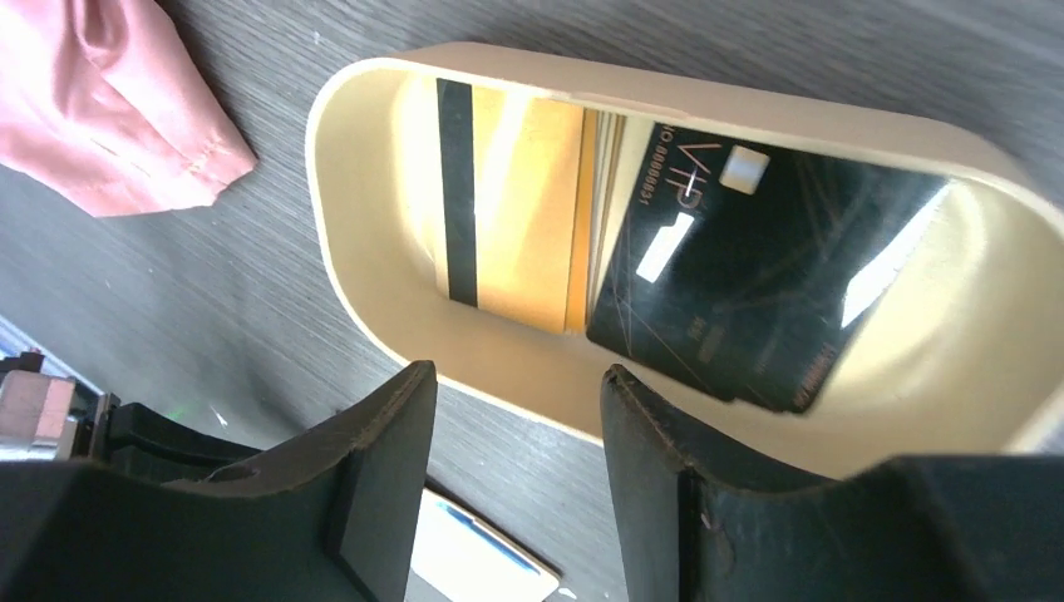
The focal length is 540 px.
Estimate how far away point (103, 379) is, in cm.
48.3
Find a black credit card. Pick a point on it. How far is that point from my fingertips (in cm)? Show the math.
Where the fingertips would meet: at (514, 373), depth ≈ 14.9 cm
Black credit card: at (766, 243), depth ≈ 14.4 cm
Ahead = object depth - fingertip depth = 14.4 - 14.9 = -0.5 cm
Right of the fingertips ≈ 6.7 cm
Down from the fingertips ≈ -3.5 cm
Total distance = √(ahead² + right² + down²) = √((-0.5)² + 6.7² + (-3.5)²) = 7.6 cm
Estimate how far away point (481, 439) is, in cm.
26.7
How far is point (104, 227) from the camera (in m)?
0.33
